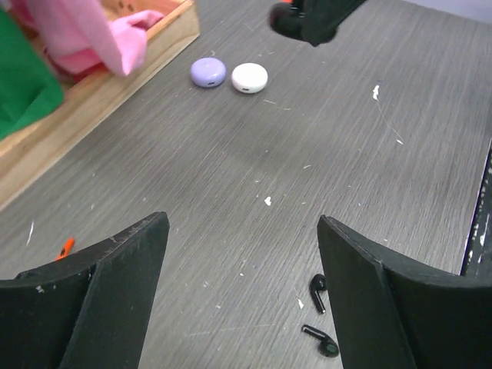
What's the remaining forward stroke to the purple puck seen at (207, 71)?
I'd say 11.7 in.
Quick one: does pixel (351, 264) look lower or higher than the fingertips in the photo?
In the photo, pixel (351, 264) appears lower than the fingertips.
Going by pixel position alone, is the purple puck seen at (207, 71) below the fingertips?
No.
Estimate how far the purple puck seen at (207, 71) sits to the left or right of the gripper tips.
It's 2.0 in to the left.
